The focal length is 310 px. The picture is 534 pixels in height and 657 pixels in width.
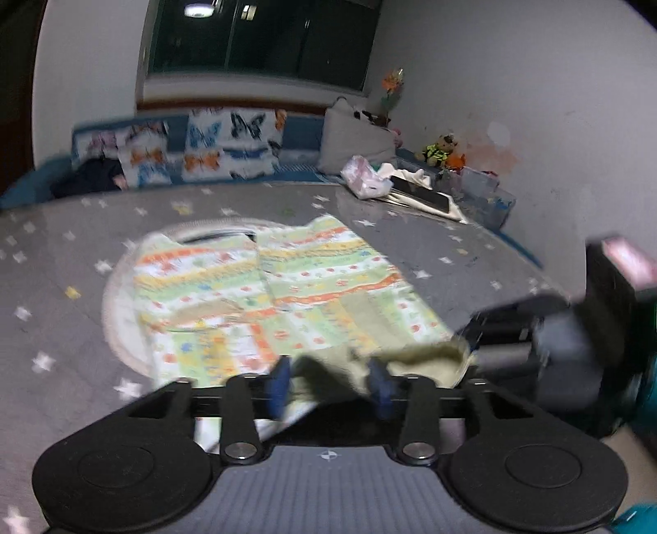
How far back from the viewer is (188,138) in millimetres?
1528

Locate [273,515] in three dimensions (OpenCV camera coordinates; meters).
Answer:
(-0.010, 0.040, 0.042)

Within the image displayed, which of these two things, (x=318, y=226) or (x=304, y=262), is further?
(x=318, y=226)

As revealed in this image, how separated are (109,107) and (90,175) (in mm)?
715

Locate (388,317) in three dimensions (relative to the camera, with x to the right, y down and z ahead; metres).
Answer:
(0.062, 0.031, 0.323)

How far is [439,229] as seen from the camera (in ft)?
2.02

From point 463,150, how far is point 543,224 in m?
0.79

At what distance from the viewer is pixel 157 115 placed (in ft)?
4.71

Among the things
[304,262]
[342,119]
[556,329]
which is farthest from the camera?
[342,119]

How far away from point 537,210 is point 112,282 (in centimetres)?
195.5

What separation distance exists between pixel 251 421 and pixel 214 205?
1.680 ft

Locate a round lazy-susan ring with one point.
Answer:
(119, 328)

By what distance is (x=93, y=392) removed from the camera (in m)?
0.19

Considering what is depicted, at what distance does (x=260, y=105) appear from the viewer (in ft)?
6.29

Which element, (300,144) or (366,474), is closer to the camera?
(366,474)

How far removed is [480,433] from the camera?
0.06 metres

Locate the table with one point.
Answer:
(62, 255)

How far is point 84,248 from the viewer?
338 mm

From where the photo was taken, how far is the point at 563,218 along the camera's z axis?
1325 millimetres

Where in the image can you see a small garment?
[279, 296]
